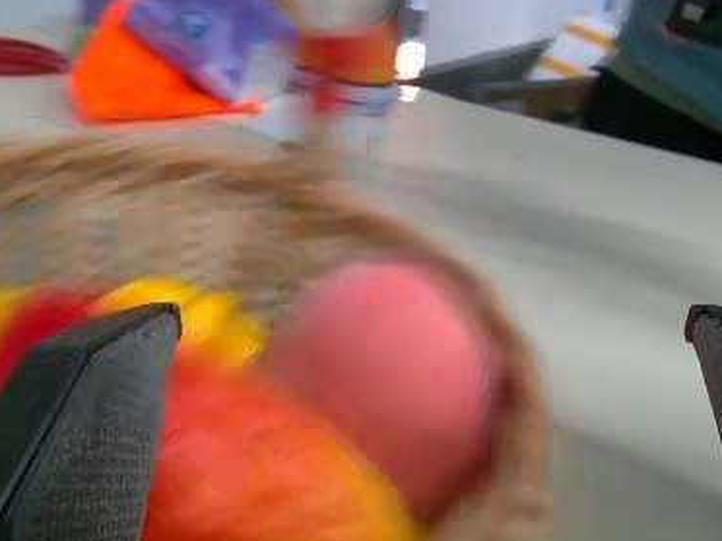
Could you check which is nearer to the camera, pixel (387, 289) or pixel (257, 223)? That's pixel (387, 289).
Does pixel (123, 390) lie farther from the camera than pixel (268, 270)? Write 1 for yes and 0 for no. 0
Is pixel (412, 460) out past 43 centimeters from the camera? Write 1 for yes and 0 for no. 0
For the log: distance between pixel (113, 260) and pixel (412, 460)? Looks like 14.4 centimeters.
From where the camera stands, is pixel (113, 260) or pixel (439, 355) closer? pixel (439, 355)
